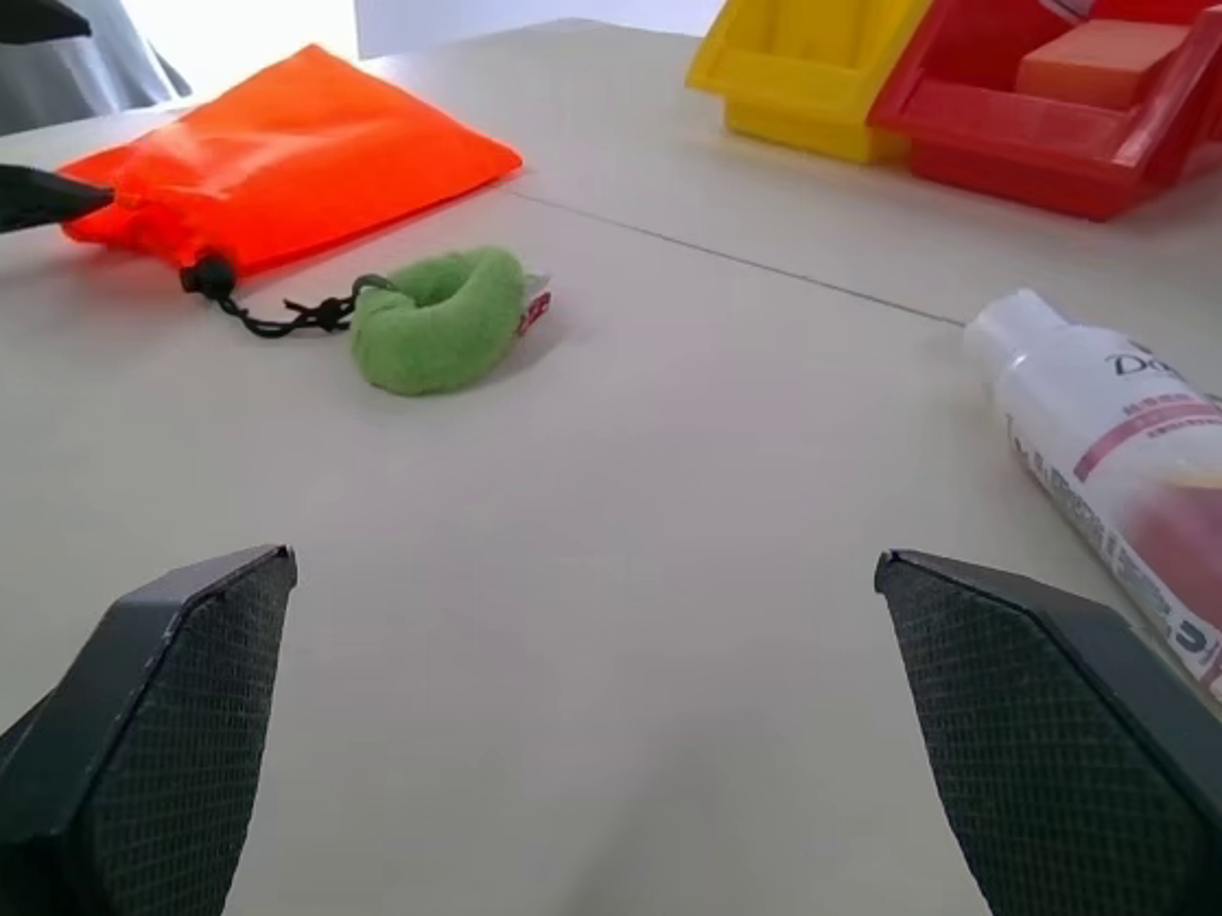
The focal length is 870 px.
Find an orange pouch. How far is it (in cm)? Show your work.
Position in the image: (315, 151)
Opposite edges: (84, 241), (425, 104)
Span in the image = sqrt((425 - 84)^2 + (241 - 104)^2) = 367 px
Real span: about 17.5 cm
Depth = focal length * real span / span in the image = 870 * 17.5 / 367 = 41.5 cm
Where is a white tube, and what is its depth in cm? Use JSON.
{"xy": [1118, 436], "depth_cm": 19.5}
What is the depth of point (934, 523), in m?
0.22
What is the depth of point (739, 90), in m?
0.46
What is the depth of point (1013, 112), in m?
0.36
